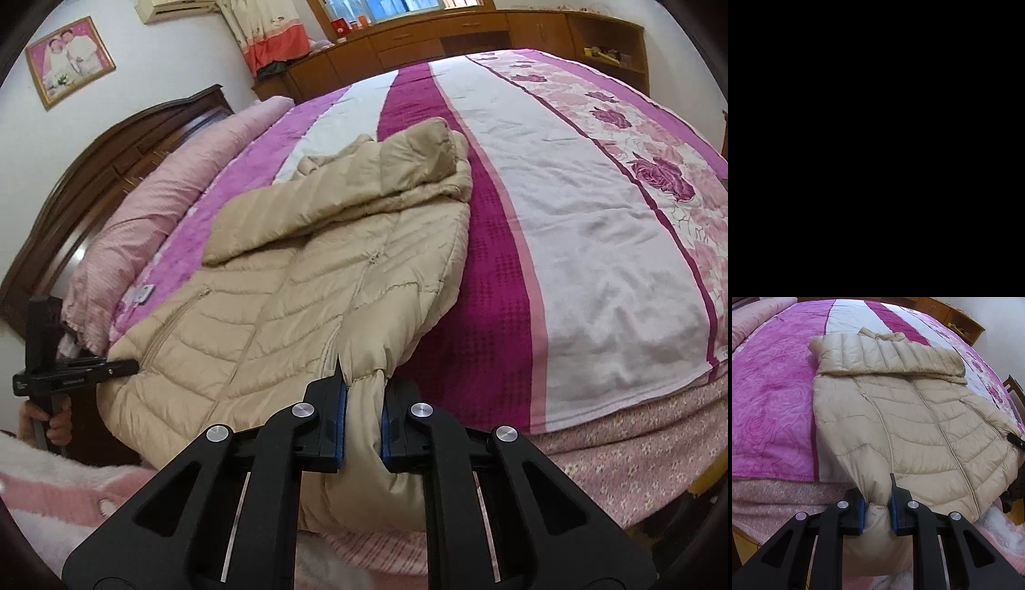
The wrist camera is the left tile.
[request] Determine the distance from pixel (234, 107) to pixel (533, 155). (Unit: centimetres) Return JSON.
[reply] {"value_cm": 229}
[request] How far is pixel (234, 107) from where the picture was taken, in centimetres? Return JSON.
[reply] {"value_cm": 172}
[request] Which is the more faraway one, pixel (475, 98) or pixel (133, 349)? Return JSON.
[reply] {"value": "pixel (475, 98)"}
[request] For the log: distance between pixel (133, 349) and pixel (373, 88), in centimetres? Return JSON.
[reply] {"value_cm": 125}
